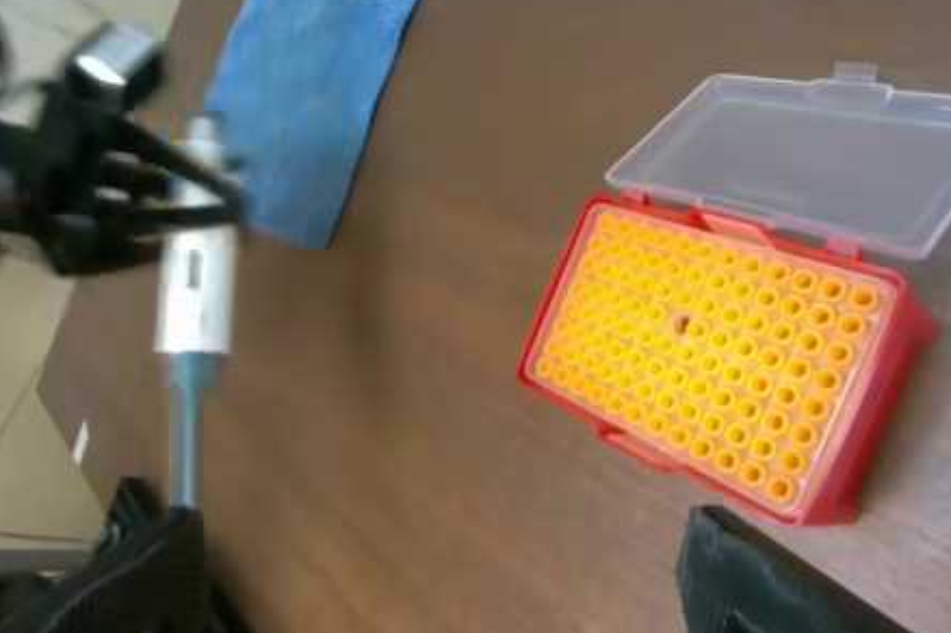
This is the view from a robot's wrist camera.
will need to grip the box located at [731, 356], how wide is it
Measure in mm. ~118 millimetres.
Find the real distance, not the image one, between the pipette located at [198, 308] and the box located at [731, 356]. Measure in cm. ~24 centimetres.
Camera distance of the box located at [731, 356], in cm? ~24 centimetres.
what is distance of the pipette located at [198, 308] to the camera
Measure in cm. ~35 centimetres.
